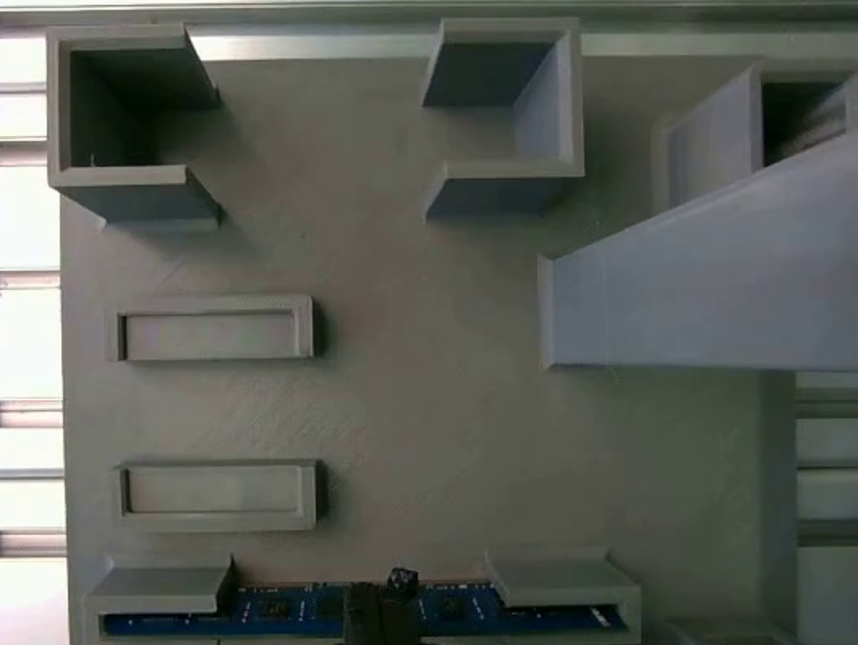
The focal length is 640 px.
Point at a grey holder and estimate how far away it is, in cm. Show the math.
Position in the image: (513, 68)
Endpoints: (500, 20), (505, 214)
Span in pixels = √((505 - 500)² + (214 - 20)²) = 194 px
Actual span ≈ 4.9 cm
Distance from the camera = focal length × actual span / span in pixels = 640 × 4.9 / 194 = 16.2 cm
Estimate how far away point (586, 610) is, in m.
0.17
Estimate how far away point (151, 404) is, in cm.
18.6
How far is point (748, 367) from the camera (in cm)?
9.5
